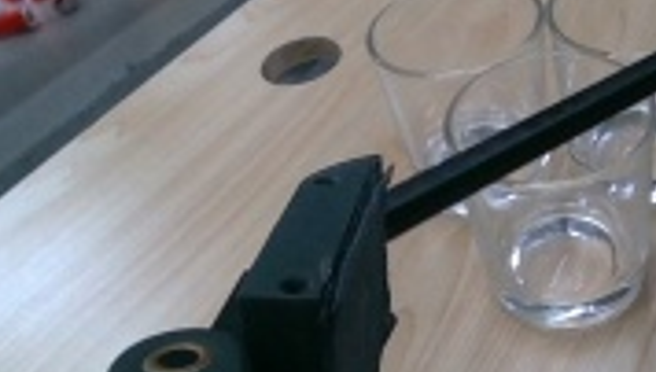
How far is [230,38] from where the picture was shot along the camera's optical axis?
532mm

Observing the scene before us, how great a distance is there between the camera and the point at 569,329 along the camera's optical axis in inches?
11.75

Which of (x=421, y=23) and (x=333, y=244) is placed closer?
(x=333, y=244)

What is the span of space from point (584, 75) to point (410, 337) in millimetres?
123

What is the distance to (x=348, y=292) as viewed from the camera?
0.079 meters

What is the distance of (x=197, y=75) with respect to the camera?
0.508 metres

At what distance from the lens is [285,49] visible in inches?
19.90

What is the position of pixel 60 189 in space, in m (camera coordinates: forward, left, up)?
(0.458, 0.139, -0.002)

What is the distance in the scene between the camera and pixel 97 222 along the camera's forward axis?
42.7 cm

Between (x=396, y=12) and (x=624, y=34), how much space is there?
103 mm

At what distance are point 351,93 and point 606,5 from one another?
0.160 m

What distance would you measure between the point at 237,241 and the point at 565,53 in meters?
0.180

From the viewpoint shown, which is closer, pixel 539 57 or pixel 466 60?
pixel 539 57

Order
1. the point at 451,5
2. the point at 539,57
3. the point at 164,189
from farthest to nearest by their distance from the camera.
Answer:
the point at 164,189 > the point at 451,5 > the point at 539,57

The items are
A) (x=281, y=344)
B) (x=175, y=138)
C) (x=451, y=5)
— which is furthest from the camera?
(x=175, y=138)

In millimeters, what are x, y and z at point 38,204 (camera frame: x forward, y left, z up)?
(453, 148, -9)

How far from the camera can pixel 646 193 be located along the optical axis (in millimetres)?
264

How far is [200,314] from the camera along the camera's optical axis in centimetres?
36.0

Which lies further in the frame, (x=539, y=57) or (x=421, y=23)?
(x=421, y=23)

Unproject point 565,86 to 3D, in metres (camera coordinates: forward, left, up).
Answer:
(0.297, -0.091, 0.038)

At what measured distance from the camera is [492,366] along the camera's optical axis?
0.298 m

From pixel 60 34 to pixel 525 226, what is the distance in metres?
2.021

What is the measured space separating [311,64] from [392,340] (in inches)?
8.53
